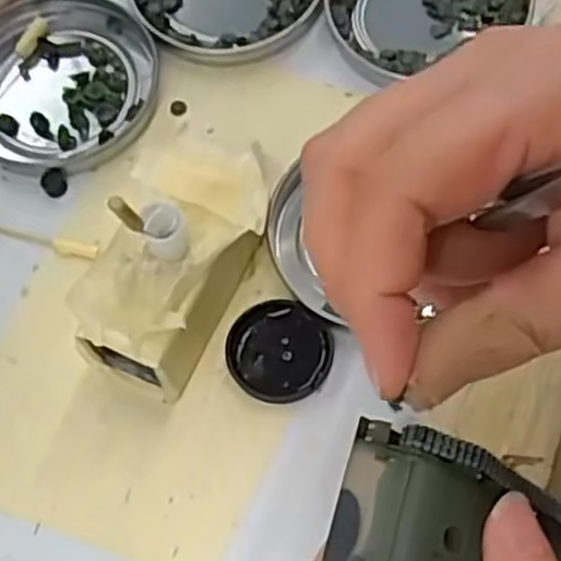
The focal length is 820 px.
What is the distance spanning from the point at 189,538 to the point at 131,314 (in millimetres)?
74

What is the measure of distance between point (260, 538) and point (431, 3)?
22.1 centimetres

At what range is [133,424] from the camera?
27.8 cm

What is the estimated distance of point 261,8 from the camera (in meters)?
0.357

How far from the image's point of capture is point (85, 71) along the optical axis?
346 mm

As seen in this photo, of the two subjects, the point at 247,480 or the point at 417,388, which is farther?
the point at 247,480

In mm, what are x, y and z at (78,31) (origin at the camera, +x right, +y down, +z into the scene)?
(-82, -99, 358)

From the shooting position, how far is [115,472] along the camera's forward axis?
27.1cm

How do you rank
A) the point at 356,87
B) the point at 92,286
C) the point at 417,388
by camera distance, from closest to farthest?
the point at 417,388 → the point at 92,286 → the point at 356,87

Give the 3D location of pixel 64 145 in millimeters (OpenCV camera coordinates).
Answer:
(-83, -50, 332)

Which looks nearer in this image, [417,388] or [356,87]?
[417,388]

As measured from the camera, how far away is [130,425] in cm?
27.8

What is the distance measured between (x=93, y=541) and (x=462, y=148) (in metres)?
0.176

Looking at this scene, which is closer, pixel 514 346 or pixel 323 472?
pixel 514 346

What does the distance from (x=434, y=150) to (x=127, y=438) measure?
0.520 ft

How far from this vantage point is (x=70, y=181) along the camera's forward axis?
0.323 meters

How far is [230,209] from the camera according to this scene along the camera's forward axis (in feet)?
0.899

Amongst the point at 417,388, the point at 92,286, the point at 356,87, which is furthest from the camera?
the point at 356,87

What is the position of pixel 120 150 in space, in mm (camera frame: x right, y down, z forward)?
(-60, -48, 326)

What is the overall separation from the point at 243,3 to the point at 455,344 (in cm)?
23.1

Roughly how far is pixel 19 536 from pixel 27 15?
0.211 meters

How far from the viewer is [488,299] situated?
0.176 meters

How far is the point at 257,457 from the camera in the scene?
0.878ft
